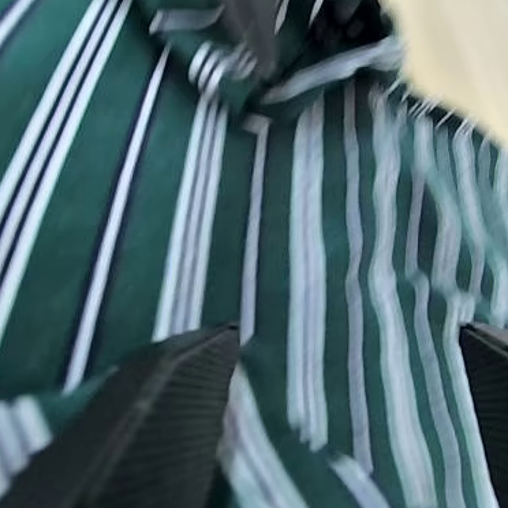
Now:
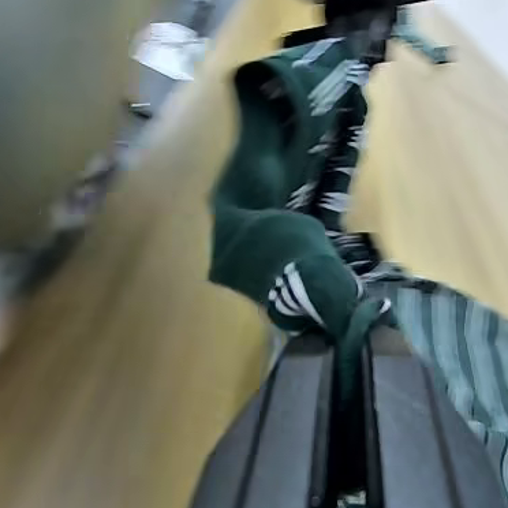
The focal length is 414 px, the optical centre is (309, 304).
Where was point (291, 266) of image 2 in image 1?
moved
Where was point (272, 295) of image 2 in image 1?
moved
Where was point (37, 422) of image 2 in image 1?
out of view
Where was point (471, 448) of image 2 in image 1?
on the gripper
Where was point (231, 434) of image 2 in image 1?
on the gripper
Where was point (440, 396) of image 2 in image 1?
on the gripper
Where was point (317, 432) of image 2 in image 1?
on the gripper
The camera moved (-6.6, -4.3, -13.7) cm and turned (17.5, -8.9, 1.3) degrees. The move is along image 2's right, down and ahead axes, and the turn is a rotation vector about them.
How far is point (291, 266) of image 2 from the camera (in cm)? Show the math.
Same point in image 1: it moved, so can't triangulate
Depth by eye ≈ 9.3 cm
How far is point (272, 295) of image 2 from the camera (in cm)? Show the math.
Same point in image 1: it moved, so can't triangulate
Depth by eye ≈ 9.6 cm
